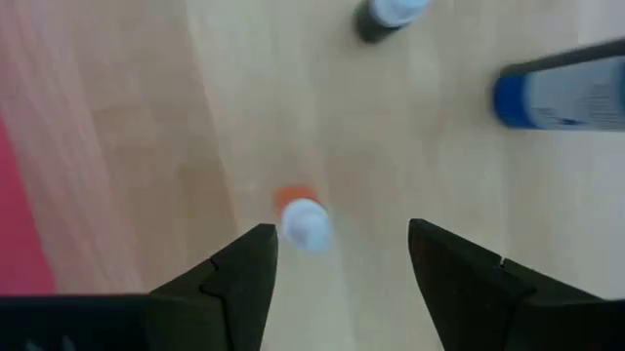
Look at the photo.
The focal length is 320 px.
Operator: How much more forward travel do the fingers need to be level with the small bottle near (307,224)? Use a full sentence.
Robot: Ignoring sideways offset, the small bottle near (307,224) is ahead of the fingertips along the gripper's axis by 0.006 m.
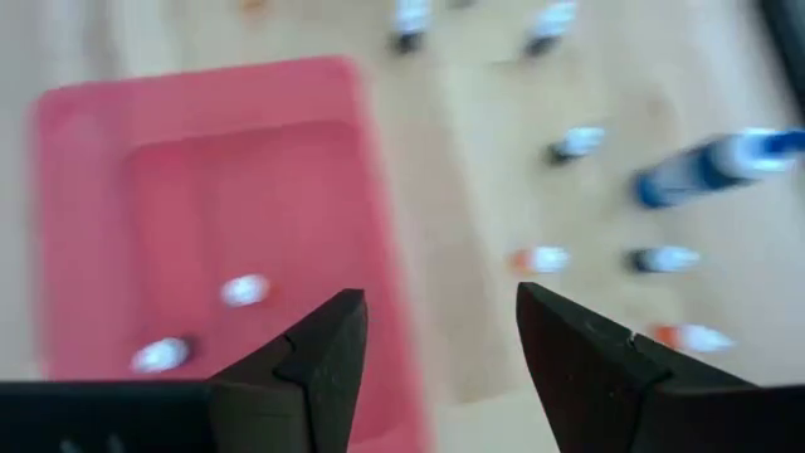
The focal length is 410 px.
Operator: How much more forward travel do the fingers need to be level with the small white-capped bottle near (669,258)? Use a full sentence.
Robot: Ignoring sideways offset, the small white-capped bottle near (669,258) is ahead of the fingertips along the gripper's axis by 0.157 m.
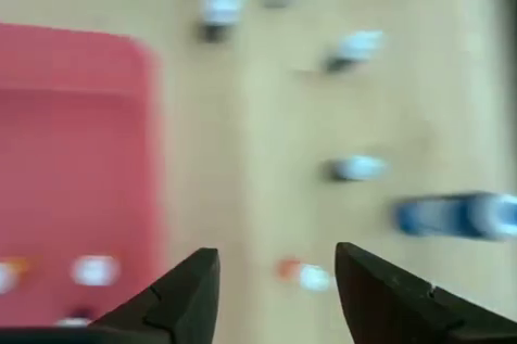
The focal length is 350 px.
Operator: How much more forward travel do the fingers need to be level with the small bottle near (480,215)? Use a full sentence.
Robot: Ignoring sideways offset, the small bottle near (480,215) is ahead of the fingertips along the gripper's axis by 0.116 m.
